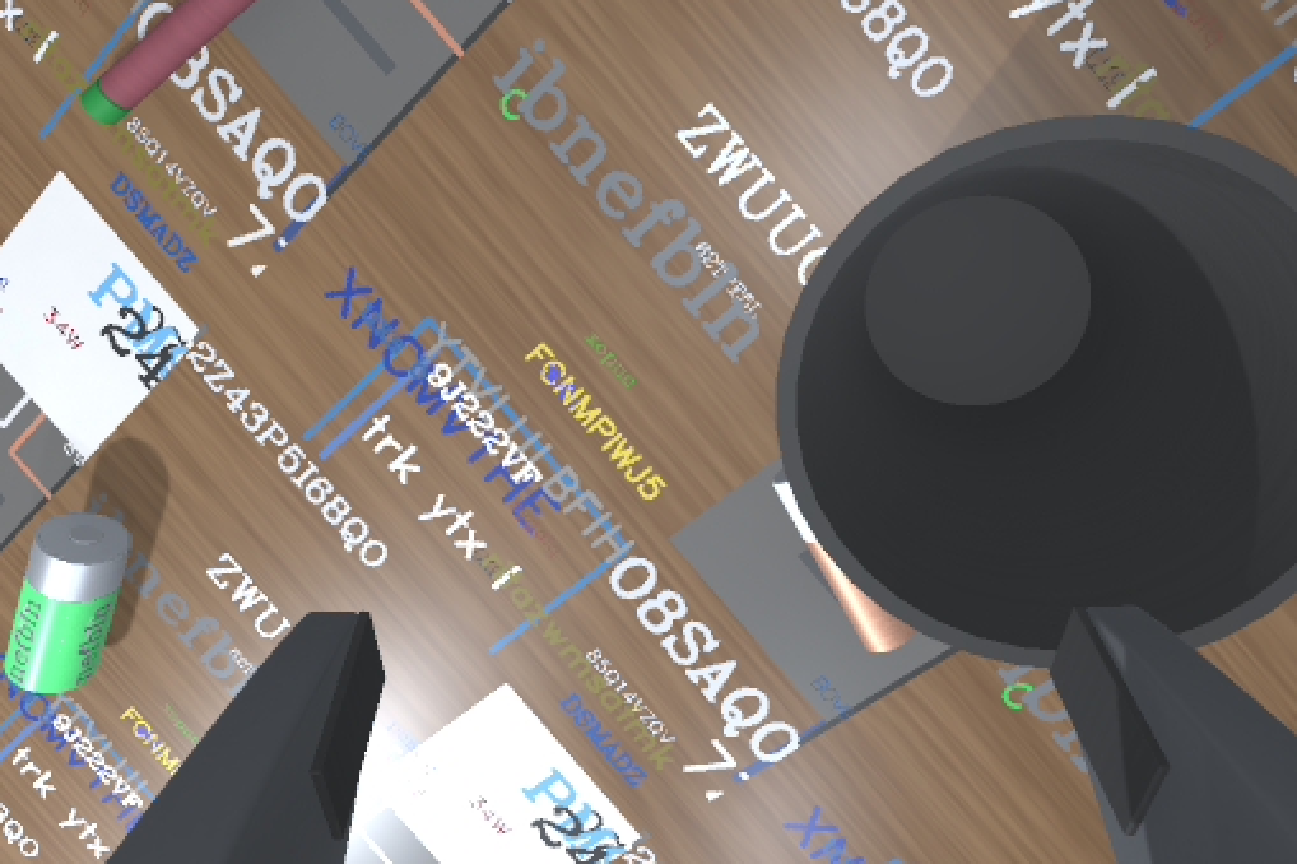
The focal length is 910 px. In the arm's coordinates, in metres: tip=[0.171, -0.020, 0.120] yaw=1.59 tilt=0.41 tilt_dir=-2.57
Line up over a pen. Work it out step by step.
Pen: at (197, 19)
Going straight down, the gripper lands at: (782, 383)
Gap right in the picture ≈ -0.149 m
Gap up in the picture ≈ 0.091 m
Picture right, in the arm's axes = (cos(yaw), sin(yaw)) = (cos(1.59), sin(1.59)) = (-0.019, 1.000)
Picture up, in the arm's axes = (-sin(yaw), cos(yaw)) = (-1.000, -0.019)
Move = gap right × picture right + gap up × picture up = -0.149 × (-0.019, 1.000) + 0.091 × (-1.000, -0.019) = (-0.088, -0.151) m
New position = tip + move = (0.171, -0.020) + (-0.088, -0.151) = (0.083, -0.171) m
Distance to move = √((-0.088)² + (-0.151)²) = 0.175 m
Lined up already (within 0.02 m)? 0.175 ≥ 0.02, so no
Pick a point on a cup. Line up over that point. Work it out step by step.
Cup: at (1089, 386)
Going straight down, the gripper lands at: (782, 383)
Gap right in the picture ≈ 0.065 m
Gap up in the picture ≈ 0.008 m
Picture right, in the arm's axes = (cos(yaw), sin(yaw)) = (cos(1.59), sin(1.59)) = (-0.019, 1.000)
Picture up, in the arm's axes = (-sin(yaw), cos(yaw)) = (-1.000, -0.019)
Move = gap right × picture right + gap up × picture up = 0.065 × (-0.019, 1.000) + 0.008 × (-1.000, -0.019) = (-0.009, 0.065) m
New position = tip + move = (0.171, -0.020) + (-0.009, 0.065) = (0.162, 0.045) m
Distance to move = √((-0.009)² + 0.065²) = 0.066 m
Lined up already (within 0.02 m)? 0.066 ≥ 0.02, so no
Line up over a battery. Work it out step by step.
Battery: at (67, 602)
Going straight down, the gripper lands at: (782, 383)
Gap right in the picture ≈ -0.205 m
Gap up in the picture ≈ -0.072 m
Picture right, in the arm's axes = (cos(yaw), sin(yaw)) = (cos(1.59), sin(1.59)) = (-0.019, 1.000)
Picture up, in the arm's axes = (-sin(yaw), cos(yaw)) = (-1.000, -0.019)
Move = gap right × picture right + gap up × picture up = -0.205 × (-0.019, 1.000) + (-0.072) × (-1.000, -0.019) = (0.076, -0.204) m
New position = tip + move = (0.171, -0.020) + (0.076, -0.204) = (0.247, -0.224) m
Distance to move = √(0.076² + (-0.204)²) = 0.218 m
Lined up already (within 0.02 m)? 0.218 ≥ 0.02, so no
